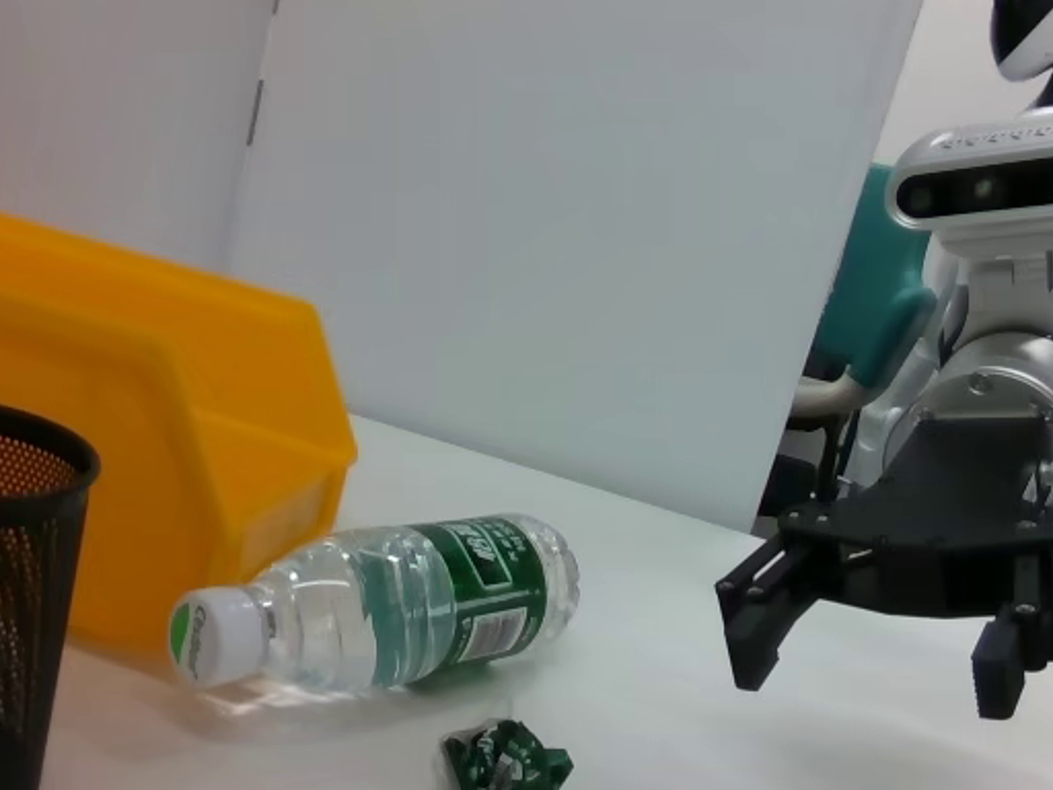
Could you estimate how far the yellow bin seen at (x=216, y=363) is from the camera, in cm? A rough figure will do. 55 centimetres
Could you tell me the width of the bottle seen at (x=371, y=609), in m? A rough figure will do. 0.06 metres
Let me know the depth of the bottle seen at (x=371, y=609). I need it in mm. 447 millimetres
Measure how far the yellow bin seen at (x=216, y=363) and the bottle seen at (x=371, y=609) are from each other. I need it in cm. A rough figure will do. 16 centimetres
